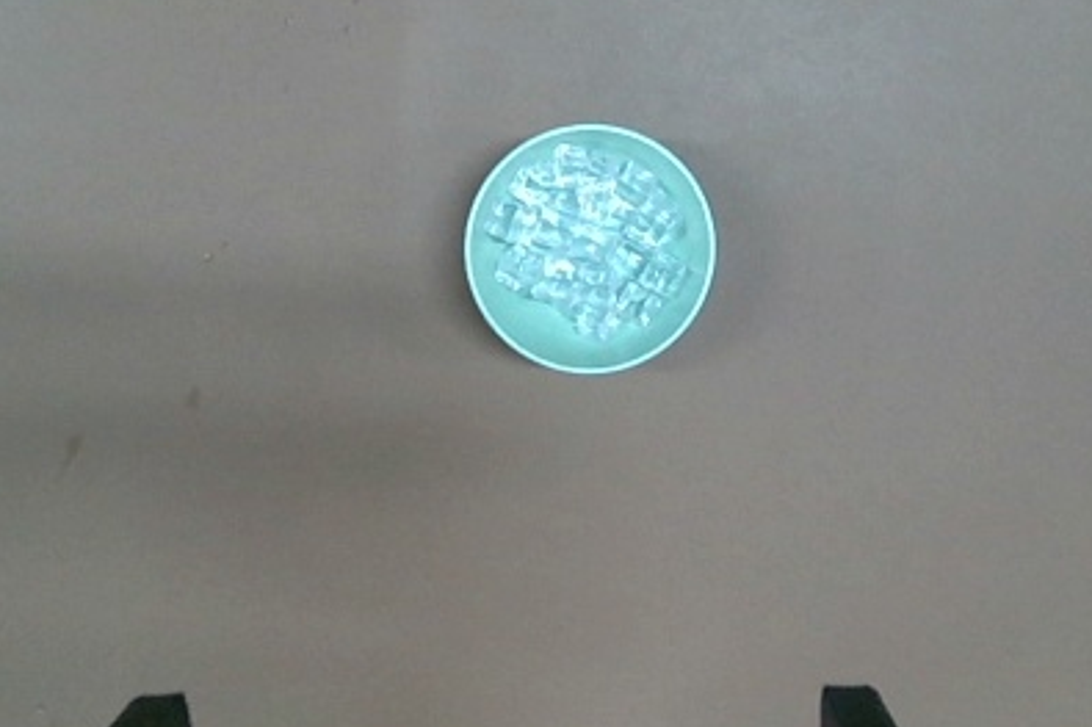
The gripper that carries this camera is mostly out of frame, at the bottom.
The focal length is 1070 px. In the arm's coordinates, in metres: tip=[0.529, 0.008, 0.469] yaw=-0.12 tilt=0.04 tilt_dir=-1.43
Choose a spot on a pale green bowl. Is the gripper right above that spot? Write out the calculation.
Pale green bowl: at (532, 327)
Going straight down, the gripper lands at: (543, 306)
Offset right in the picture ≈ -0.006 m
Offset up in the picture ≈ -0.011 m
Picture right, in the arm's axes = (cos(yaw), sin(yaw)) = (cos(-0.12), sin(-0.12)) = (0.993, -0.120)
Picture up, in the arm's axes = (-sin(yaw), cos(yaw)) = (0.120, 0.993)
Move = offset right * picture right + offset up * picture up = -0.006 * (0.993, -0.120) + (-0.011) * (0.120, 0.993) = (-0.007, -0.010) m
Target = tip + move = (0.529, 0.008) + (-0.007, -0.010) = (0.522, -0.002) m
Distance to move = sqrt((-0.007)^2 + (-0.010)^2) = 0.012 m
Lined up (within 0.02 m)? 0.012 < 0.02, so yes
